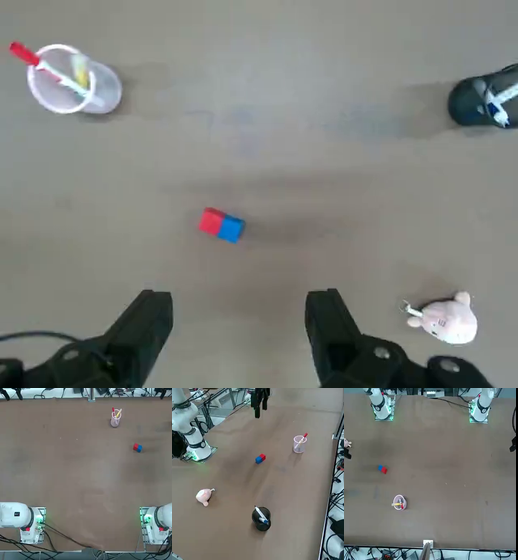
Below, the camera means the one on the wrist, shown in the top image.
Is the blue magnetic block at pixel (230, 230)'s width under 7 cm? Answer: yes
